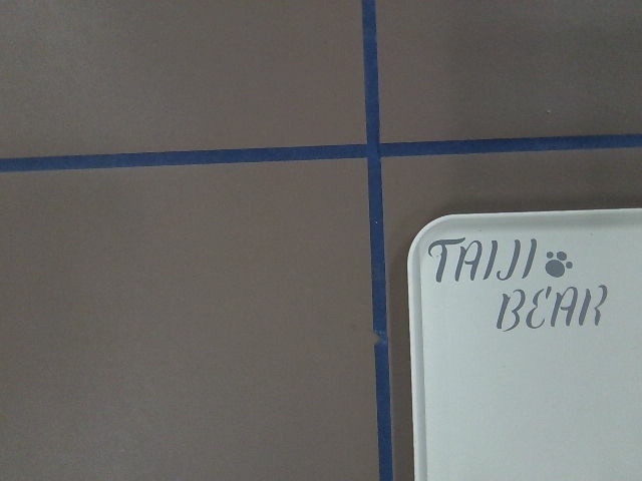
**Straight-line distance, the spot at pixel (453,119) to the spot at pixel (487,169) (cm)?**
Looks like 4.3 cm.

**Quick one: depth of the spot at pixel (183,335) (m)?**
Maybe 0.341 m.

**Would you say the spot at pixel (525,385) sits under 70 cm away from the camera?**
yes

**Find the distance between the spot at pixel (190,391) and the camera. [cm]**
Maybe 34.2 cm.

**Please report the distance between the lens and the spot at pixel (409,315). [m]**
About 0.330 m.

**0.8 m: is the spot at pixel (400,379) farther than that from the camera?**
no

